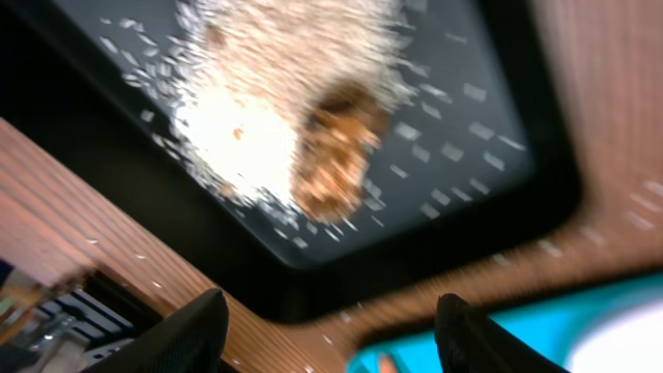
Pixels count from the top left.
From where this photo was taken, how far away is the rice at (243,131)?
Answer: 6.8 inches
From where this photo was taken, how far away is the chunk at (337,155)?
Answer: 6.4 inches
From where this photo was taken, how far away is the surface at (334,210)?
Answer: 7.0 inches
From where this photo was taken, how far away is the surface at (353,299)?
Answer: 8.1 inches
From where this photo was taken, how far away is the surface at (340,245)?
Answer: 8.7 inches
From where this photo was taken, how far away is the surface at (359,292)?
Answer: 8.1 inches
